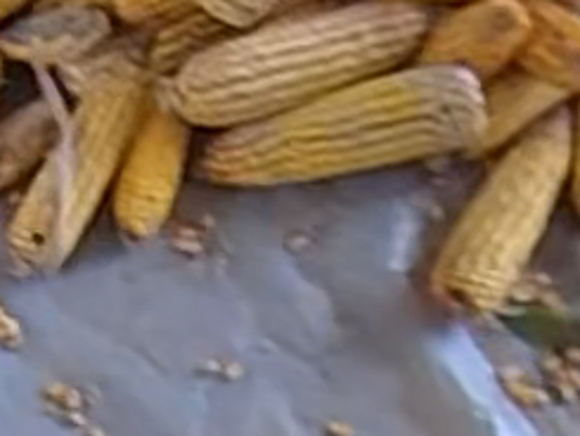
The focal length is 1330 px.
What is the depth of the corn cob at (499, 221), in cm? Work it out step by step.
Edge pixels: (565, 106), (460, 304)
Real size ≈ 12.6 cm
Size in pixels = √((565 - 460)² + (304 - 106)²) = 224 px
Depth = focal length × real size / size in pixels = 1330 × 12.6 / 224 = 74.8 cm
